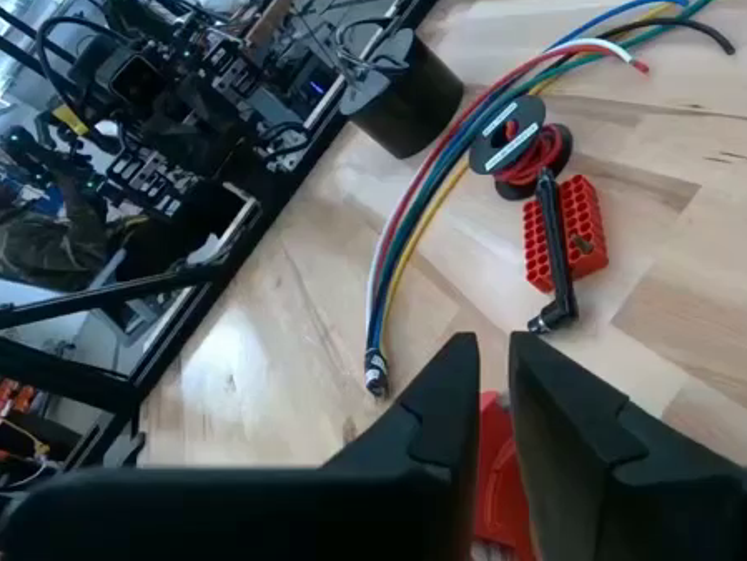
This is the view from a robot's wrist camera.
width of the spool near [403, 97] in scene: 8.5 centimetres
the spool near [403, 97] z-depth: 49.3 centimetres
